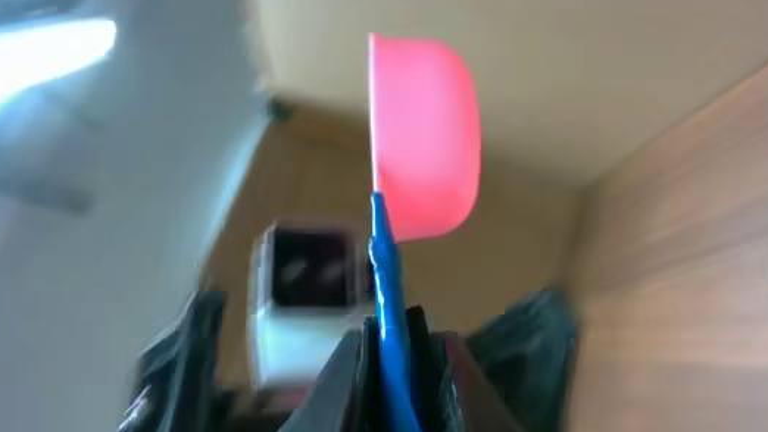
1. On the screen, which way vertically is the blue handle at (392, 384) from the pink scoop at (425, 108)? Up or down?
down
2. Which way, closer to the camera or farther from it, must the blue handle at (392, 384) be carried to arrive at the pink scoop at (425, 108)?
farther
